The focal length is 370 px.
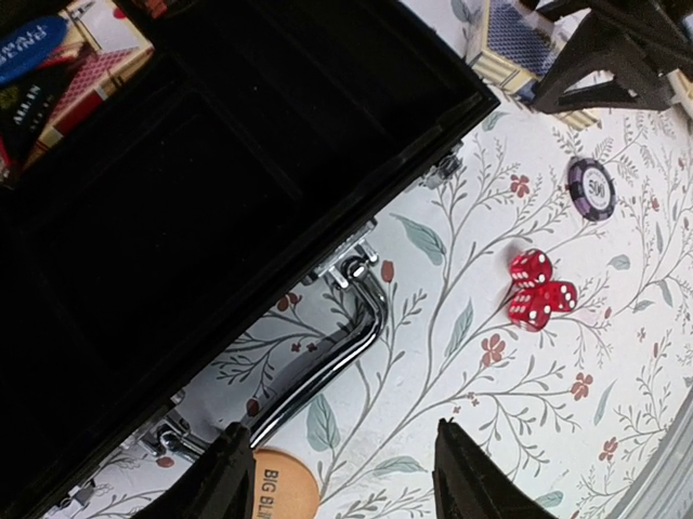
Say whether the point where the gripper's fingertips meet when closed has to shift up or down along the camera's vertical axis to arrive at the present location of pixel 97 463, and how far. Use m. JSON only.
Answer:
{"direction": "down", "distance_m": 0.023}

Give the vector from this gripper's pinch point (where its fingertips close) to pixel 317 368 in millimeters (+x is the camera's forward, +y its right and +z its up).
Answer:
(48, -11, 7)

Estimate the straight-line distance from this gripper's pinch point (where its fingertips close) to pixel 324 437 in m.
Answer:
0.061

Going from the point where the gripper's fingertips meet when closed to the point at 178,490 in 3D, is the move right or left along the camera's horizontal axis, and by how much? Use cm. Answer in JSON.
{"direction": "left", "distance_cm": 3.3}

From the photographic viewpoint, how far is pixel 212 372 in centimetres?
14.2

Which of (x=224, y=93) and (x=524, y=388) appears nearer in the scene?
(x=224, y=93)

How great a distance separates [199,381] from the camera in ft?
0.460

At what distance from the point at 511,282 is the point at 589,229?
7.2cm

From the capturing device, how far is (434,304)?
6.45 inches

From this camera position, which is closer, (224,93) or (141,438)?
(141,438)

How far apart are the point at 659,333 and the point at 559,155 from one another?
0.508ft

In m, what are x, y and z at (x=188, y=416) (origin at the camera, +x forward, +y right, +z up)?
(0.137, -0.065, -0.069)

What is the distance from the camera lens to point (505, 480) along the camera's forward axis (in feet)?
0.204

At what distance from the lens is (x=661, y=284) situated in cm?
20.1

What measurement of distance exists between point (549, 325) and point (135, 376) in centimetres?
19.3

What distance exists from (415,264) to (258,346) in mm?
77

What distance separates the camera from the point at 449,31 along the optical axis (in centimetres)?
18.7

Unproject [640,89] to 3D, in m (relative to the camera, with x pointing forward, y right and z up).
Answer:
(0.122, 0.139, 0.077)

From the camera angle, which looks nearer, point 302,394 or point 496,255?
point 302,394

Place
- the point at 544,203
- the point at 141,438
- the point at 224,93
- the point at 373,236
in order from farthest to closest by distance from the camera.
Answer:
1. the point at 544,203
2. the point at 373,236
3. the point at 224,93
4. the point at 141,438

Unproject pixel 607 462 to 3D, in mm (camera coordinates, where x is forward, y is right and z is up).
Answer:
(176, 177, -139)

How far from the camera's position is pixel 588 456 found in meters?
0.173

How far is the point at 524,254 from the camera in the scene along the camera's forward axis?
0.168 metres

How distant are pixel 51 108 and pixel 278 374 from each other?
0.497 feet

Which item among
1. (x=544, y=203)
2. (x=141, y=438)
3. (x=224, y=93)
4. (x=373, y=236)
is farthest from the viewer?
(x=544, y=203)

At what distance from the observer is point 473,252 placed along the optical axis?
0.171 m

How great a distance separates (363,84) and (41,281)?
163mm
